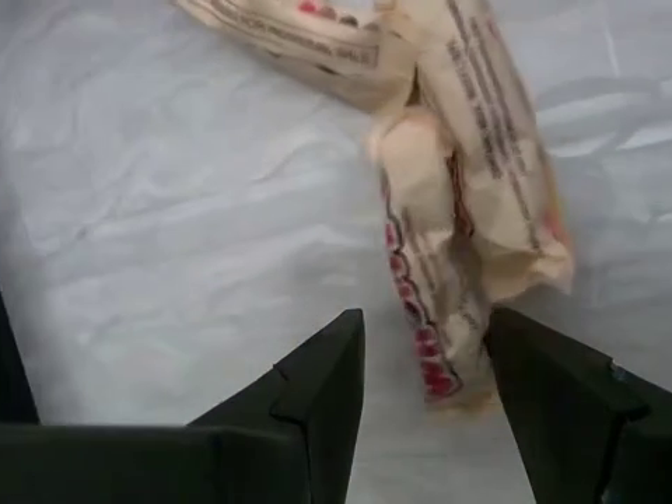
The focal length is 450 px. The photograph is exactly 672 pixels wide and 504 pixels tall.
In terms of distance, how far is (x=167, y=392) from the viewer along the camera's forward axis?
0.145 meters

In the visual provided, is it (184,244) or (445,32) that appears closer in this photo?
(445,32)

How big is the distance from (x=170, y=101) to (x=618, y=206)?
124mm

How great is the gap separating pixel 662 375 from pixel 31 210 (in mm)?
188

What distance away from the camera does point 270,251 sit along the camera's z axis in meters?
0.131

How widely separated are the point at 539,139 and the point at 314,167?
59mm

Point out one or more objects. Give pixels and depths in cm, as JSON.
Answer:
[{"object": "tan candy", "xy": [457, 266], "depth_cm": 10.4}]

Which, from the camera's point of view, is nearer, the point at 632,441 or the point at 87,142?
the point at 632,441

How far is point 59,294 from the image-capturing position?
0.497ft

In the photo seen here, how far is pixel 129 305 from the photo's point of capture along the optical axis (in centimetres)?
14.5

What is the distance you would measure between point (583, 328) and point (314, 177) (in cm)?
8.2

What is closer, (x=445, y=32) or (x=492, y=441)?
(x=445, y=32)

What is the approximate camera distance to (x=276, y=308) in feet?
0.436

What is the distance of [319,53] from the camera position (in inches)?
4.13

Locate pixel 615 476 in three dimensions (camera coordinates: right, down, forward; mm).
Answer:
(36, 29, 55)

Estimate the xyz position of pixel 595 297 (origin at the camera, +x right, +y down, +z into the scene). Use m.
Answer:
(0.066, 0.012, 0.110)

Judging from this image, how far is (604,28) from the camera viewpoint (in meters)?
0.103

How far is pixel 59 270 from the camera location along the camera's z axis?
0.150 m
